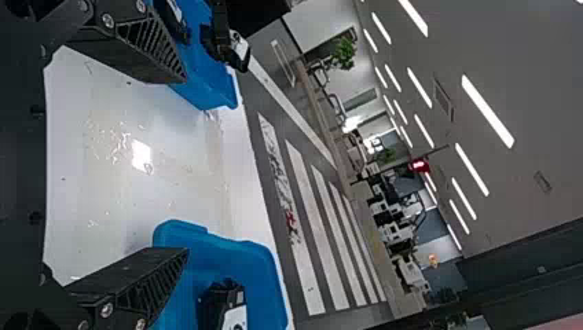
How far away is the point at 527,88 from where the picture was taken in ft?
10.202

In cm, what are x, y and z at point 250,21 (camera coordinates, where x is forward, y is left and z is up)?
(197.8, 30.1, 94.8)

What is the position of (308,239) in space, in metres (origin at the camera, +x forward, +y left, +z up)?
(3.246, -0.136, -0.830)

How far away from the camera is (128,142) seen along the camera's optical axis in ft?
1.378

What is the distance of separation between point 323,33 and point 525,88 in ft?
18.245

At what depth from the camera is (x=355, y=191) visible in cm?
711.3

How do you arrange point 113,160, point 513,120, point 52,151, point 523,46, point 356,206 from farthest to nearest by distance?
point 356,206
point 513,120
point 523,46
point 113,160
point 52,151

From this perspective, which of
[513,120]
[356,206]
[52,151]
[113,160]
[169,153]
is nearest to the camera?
[52,151]

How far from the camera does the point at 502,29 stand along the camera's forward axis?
10.037 ft

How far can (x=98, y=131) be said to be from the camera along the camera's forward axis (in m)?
0.381

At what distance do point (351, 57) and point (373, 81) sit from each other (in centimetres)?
87.2

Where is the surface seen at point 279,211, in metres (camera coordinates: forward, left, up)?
(2.866, 0.157, -0.455)

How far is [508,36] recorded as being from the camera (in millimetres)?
3022

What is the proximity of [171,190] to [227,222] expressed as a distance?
138 millimetres

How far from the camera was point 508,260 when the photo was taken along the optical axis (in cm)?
139.7

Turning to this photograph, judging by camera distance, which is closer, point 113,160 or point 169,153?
point 113,160

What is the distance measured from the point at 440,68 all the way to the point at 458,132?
4.639ft

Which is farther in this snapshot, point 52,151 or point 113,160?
point 113,160

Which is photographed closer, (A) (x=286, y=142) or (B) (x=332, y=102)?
(A) (x=286, y=142)

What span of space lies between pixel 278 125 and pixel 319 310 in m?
2.411

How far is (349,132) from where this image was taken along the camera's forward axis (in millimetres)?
7847

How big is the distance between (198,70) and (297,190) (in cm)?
300.9

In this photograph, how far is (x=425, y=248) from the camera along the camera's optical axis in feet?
32.369
